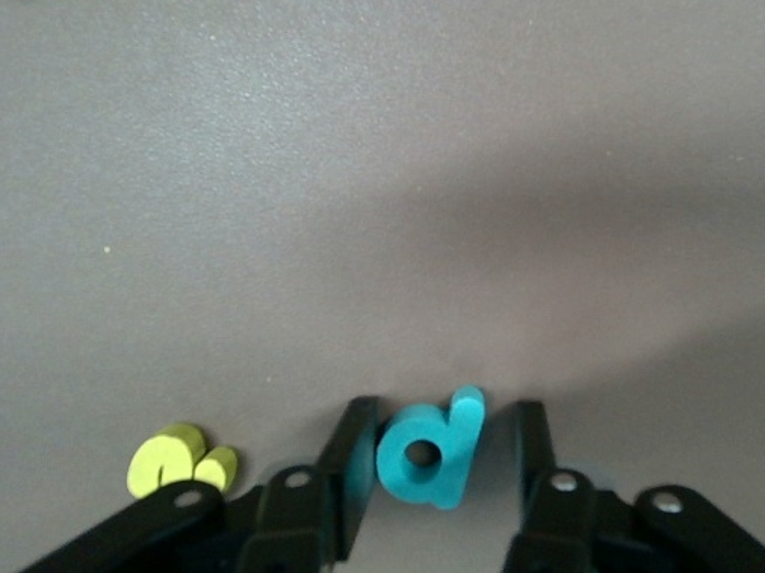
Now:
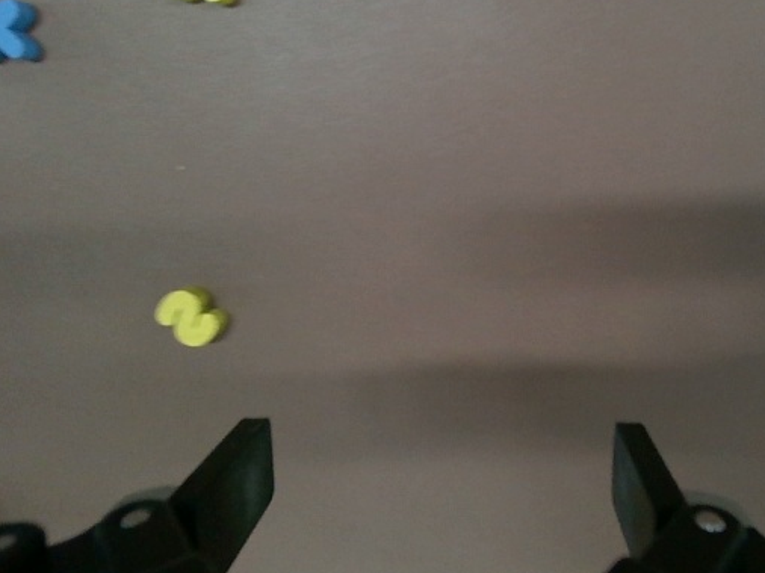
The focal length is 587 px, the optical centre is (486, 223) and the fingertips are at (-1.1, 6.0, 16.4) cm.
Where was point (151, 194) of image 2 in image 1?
[72, 301]
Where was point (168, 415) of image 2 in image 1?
out of view
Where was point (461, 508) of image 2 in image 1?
out of view
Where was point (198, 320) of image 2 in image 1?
[197, 472]
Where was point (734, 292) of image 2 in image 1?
out of view
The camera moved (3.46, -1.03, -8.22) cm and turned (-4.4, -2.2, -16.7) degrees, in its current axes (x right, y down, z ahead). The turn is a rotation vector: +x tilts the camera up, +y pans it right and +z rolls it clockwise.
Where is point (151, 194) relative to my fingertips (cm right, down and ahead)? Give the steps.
In image 1: (72, 301)
Lens distortion: small
With the camera's turn undone = (72, 301) rotated by (4.4, 2.2, 16.7) degrees = (106, 139)
Shift in y = 139 - 194 = -55 px
Pixels from centre = 139 - 223 = -84 px
Depth = (focal length · move down - pixels from centre · move ahead) / shift = (587 · (-1.03) - (-84) · (-8.22)) / (-55) = (-604.61 - 690.48) / (-55) = -1295.09 / (-55) = 23.5 cm
Right of the camera = (x - centre x) · depth / focal length = (151 - 486) · 23.5 / 587 = -13.4 cm
Down from the camera = (y - centre y) · depth / focal length = (194 - 223) · 23.5 / 587 = -1.2 cm
Offset = (right, down, depth) - fingertips = (-13.4, -1.2, 23.5) - (-1.1, 6.0, 16.4) = (-12.3, -7.2, 7.1) cm
Would closing now pinch that exact spot? no
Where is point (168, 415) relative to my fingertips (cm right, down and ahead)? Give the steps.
In image 1: out of view, so can't triangulate
Estimated depth ≈ 25.7 cm
Right of the camera ≈ -14.1 cm
Down from the camera ≈ 8.5 cm
Offset = (right, down, depth) - fingertips = (-14.1, 8.5, 25.7) - (-1.1, 6.0, 16.4) = (-13.0, 2.5, 9.3) cm
Would closing now pinch that exact spot? no
